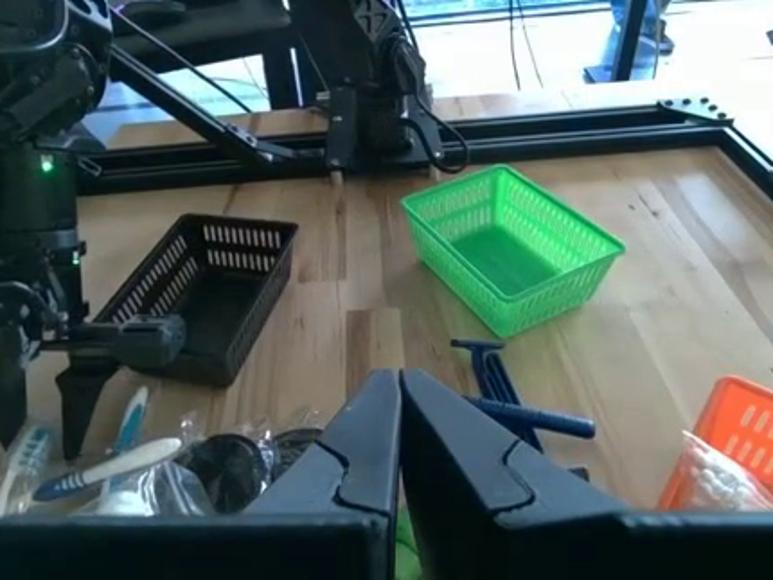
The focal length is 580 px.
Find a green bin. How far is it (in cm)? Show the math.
Position in the image: (520, 254)
Opposite edges: (452, 182), (576, 306)
Size in the image = √((576 − 452)² + (306 − 182)²) = 175 px
Real size ≈ 15.2 cm
Depth = focal length × real size ÷ size in the image = 580 × 15.2 ÷ 175 = 50.4 cm
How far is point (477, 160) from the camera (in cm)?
63.9
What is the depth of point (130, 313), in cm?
44.3
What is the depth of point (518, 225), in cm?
51.5
